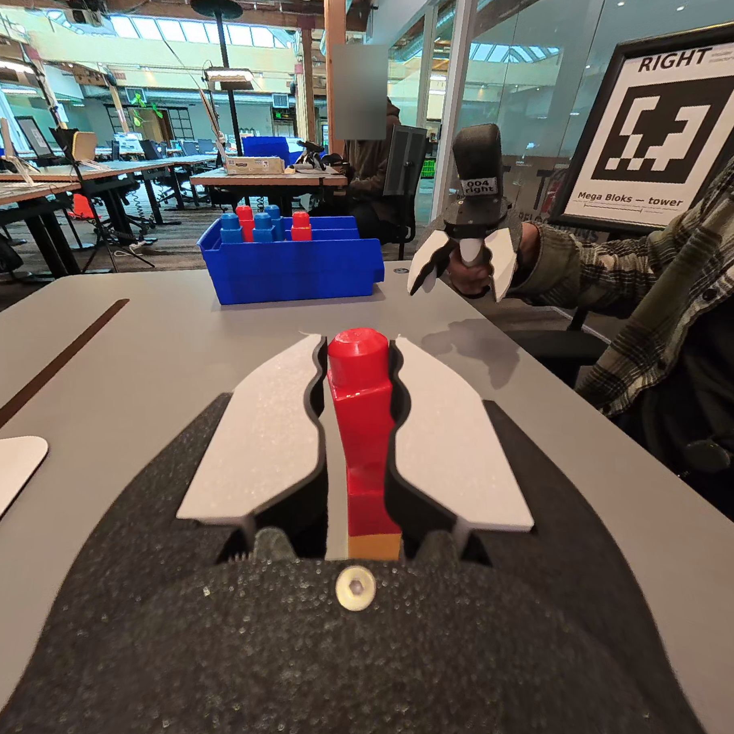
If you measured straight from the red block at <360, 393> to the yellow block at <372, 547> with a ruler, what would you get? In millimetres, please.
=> 100
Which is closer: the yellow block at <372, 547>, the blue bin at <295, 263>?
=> yellow block
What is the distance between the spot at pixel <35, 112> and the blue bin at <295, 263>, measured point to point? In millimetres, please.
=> 7390
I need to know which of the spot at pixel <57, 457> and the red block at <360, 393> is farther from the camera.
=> spot at pixel <57, 457>
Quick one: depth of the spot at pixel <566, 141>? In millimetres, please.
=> 2316
